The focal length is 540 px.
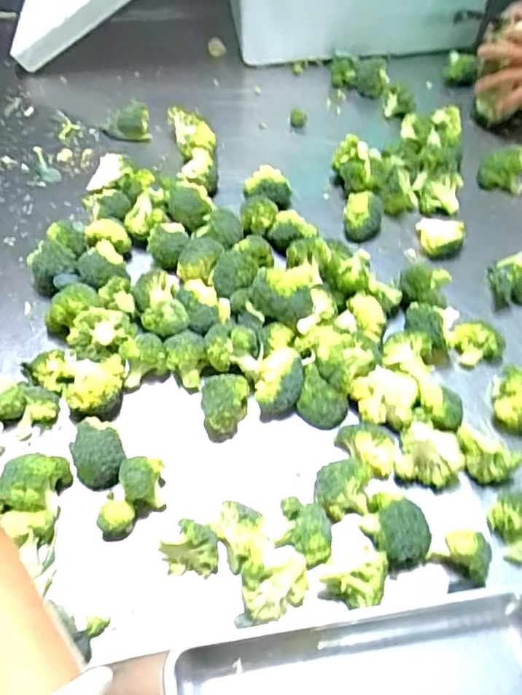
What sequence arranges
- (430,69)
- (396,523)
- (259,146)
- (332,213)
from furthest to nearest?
1. (430,69)
2. (259,146)
3. (332,213)
4. (396,523)

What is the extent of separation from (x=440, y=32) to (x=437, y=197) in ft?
1.398

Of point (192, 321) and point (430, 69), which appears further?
point (430, 69)

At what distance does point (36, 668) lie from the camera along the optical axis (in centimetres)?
22.8

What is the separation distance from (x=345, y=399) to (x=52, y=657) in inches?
14.28

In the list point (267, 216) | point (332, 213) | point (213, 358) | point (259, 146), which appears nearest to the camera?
point (213, 358)

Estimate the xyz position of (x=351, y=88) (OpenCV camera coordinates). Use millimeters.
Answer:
(146, -417, 875)

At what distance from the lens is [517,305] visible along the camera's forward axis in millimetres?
625

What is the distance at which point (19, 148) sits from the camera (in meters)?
0.789

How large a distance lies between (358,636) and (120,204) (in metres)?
0.550

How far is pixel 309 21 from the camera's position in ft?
3.364

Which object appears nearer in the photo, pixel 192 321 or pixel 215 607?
pixel 215 607

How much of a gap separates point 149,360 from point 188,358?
0.039 metres

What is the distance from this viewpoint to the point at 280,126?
33.12 inches

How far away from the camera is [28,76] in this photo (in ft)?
2.982

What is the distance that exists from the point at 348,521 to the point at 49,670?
32.0 centimetres

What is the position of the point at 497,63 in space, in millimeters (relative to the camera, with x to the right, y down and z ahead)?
(328, -394, 752)

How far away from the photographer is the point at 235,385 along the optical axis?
1.763ft

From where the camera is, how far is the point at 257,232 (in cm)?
67.1

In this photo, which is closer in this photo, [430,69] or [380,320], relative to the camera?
[380,320]

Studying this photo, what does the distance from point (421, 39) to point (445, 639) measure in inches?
38.23

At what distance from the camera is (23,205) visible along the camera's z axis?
0.721 metres

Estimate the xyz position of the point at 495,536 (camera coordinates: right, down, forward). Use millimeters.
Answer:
(208, 168, 483)
